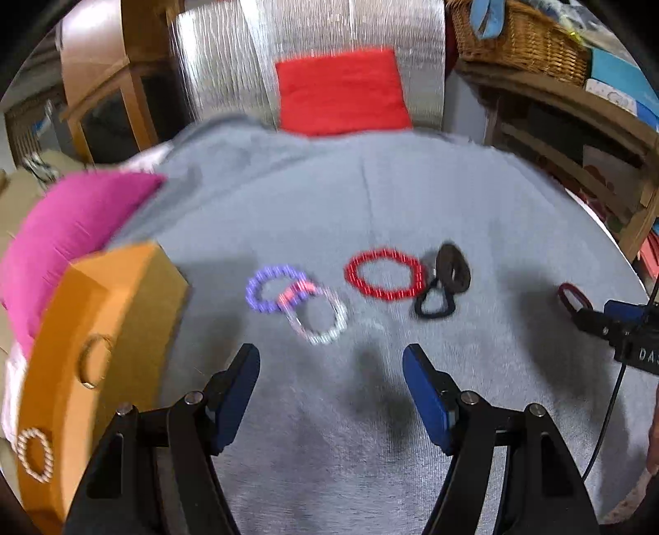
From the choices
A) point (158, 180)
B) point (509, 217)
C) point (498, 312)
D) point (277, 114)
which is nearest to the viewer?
point (498, 312)

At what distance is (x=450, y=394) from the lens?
75 millimetres

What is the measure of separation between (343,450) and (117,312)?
10.81 inches

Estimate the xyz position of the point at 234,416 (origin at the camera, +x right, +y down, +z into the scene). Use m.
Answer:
(-0.034, 0.048, 0.077)

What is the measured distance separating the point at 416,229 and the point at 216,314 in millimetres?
218

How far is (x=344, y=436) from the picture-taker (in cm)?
13.4

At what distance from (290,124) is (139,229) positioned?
529 millimetres

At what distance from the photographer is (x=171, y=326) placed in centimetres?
19.2

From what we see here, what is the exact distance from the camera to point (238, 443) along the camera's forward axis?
13.4 centimetres

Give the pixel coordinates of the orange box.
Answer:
(103,329)

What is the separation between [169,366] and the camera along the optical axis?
0.18 m

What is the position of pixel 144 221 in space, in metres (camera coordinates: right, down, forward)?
(-0.304, -0.100, 0.325)

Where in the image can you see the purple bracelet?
(273, 288)

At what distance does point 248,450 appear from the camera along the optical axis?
0.13 meters

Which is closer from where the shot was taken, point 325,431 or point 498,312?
point 325,431

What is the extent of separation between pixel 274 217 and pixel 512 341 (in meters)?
0.29

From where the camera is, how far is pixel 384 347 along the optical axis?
17.2 cm

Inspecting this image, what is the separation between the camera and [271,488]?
0.373 ft

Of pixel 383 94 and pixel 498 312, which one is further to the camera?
pixel 383 94
